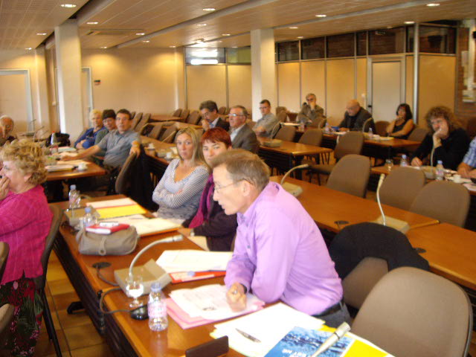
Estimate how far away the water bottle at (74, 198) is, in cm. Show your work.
Edge pixels: (74, 184), (74, 208)
True size ≈ 16.4 cm
Apparent size = 208 − 184 = 24 px
Focal length ≈ 520 px
Depth = focal length × true size / apparent size = 520 × 16.4 / 24 = 355.3 cm
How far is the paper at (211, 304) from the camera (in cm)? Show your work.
Edge pixels: (174, 302), (264, 302)
True size ≈ 33.3 cm
Apparent size = 264 − 174 = 90 px
Depth = focal length × true size / apparent size = 520 × 33.3 / 90 = 192.4 cm
